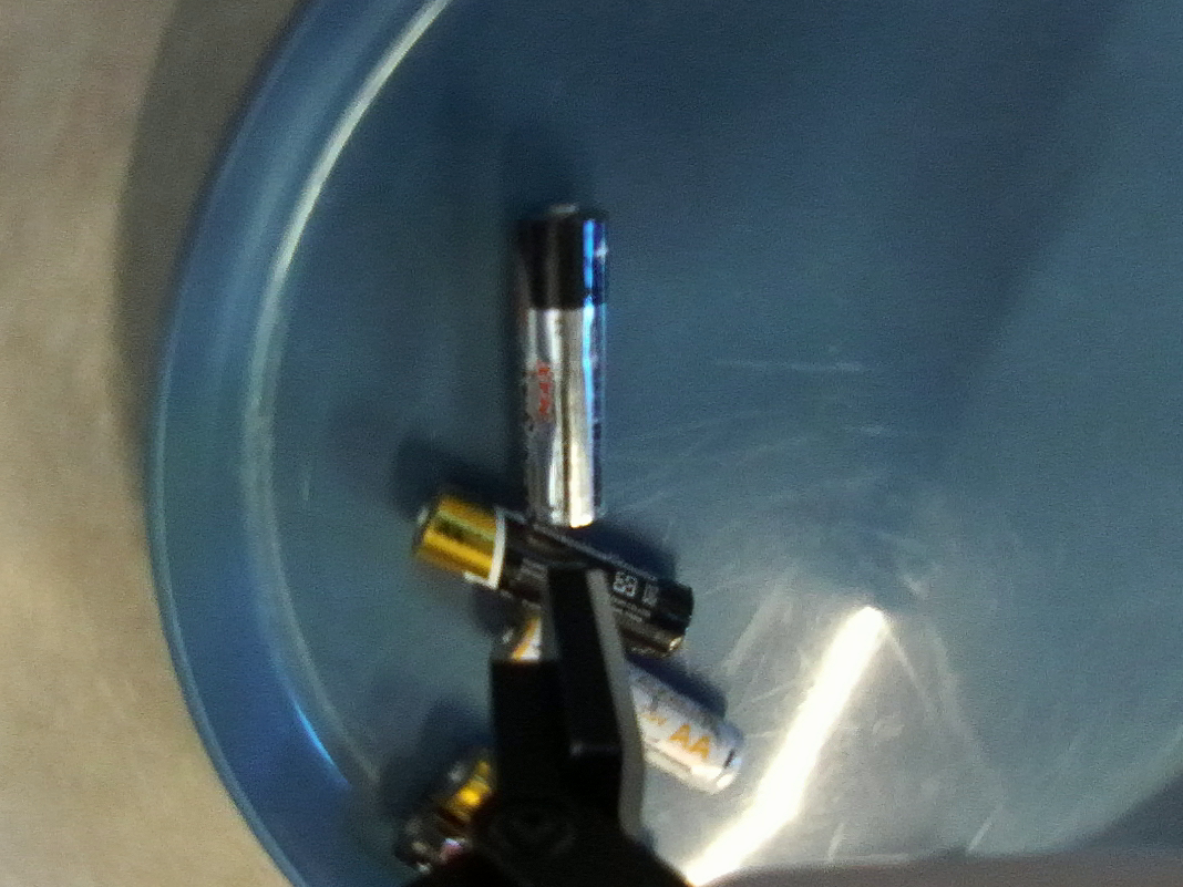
What depth does the camera see the silver-and-black battery @ (x=566, y=372) at?
a) 10.9 inches b) 4.9 inches c) 7.4 inches d) 3.3 inches
c
Tell me if the silver-and-black battery @ (x=566, y=372) would slide into a 1 inch opening without touching the sides.
a) No b) Yes
b
Q: distance between the black-and-gold battery @ (x=470, y=542) and the white battery @ (x=692, y=734)?
a) 1.1 inches b) 2.2 inches
b
How long do you think the silver-and-black battery @ (x=566, y=372) is?
a) 2.0 inches b) 1.0 inches
a
